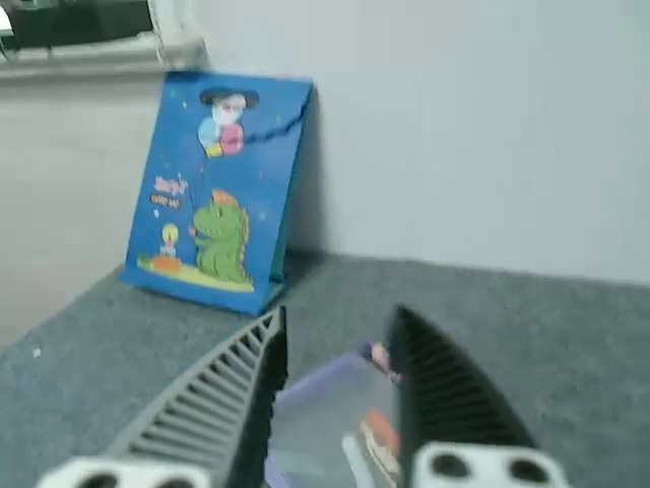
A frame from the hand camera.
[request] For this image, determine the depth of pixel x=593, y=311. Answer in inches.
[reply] 18.1 in from the camera.
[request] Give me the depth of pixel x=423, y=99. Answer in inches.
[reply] Roughly 18.6 in from the viewpoint.
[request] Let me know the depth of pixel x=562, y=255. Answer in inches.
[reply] It's about 19.9 in away.
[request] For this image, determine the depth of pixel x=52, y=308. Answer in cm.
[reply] Maybe 83.3 cm.
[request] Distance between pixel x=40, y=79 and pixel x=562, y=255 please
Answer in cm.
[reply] The distance is about 68.2 cm.
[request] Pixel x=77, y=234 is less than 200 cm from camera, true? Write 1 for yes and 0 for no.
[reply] 1
